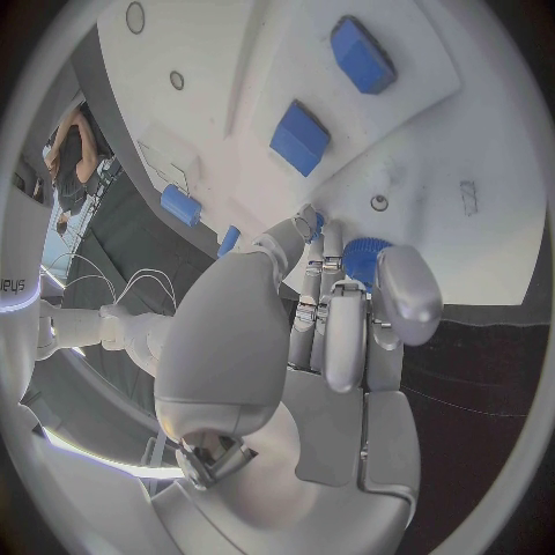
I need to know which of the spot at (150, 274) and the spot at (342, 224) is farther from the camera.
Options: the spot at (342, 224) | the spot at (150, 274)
the spot at (150, 274)

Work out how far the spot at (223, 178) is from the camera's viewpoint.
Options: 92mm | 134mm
134mm

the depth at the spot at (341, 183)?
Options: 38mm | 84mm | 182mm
84mm

